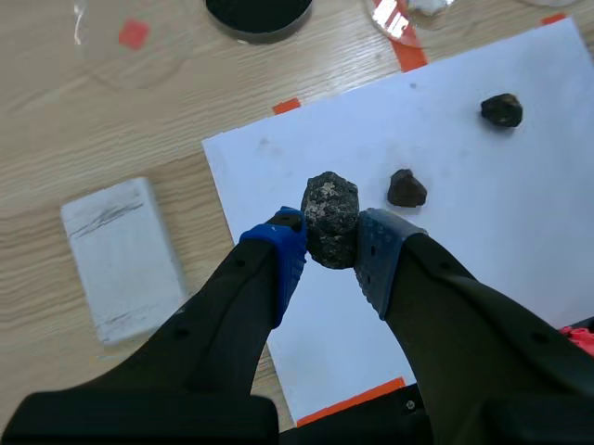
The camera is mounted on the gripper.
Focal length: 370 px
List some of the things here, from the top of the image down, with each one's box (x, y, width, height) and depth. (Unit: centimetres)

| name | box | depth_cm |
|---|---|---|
| clear glass dish | [73, 0, 125, 88] | 27.7 |
| white paper sheet | [203, 19, 391, 401] | 25.8 |

